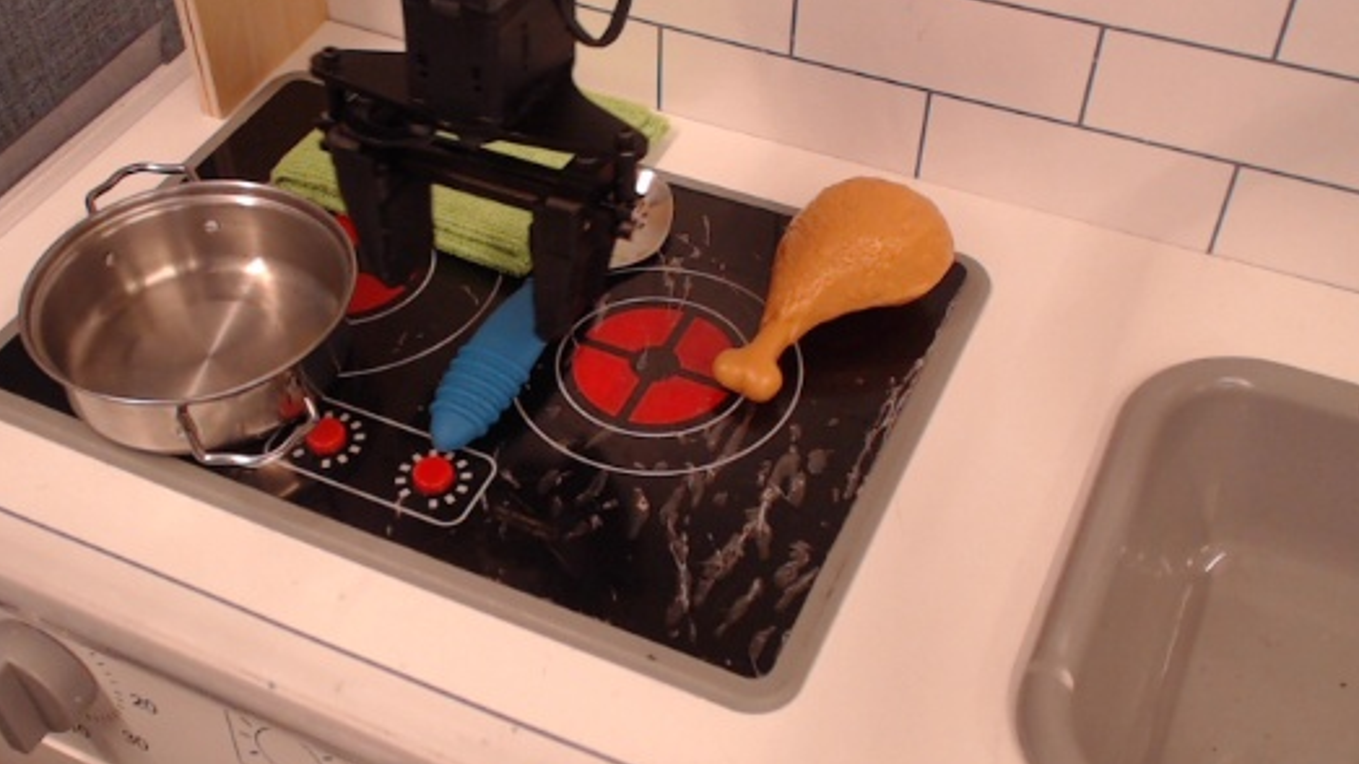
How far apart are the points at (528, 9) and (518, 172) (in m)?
0.045
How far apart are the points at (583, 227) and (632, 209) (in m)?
0.014
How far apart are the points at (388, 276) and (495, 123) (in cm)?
7.5
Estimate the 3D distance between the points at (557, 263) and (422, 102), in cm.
5.6
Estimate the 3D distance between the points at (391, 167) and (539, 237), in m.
0.054
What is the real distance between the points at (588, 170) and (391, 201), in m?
0.069
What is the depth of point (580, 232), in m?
0.425
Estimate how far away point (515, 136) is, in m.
0.416
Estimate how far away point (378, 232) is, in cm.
45.9
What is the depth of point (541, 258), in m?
0.431
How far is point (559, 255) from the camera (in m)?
0.428
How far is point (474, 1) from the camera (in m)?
0.395
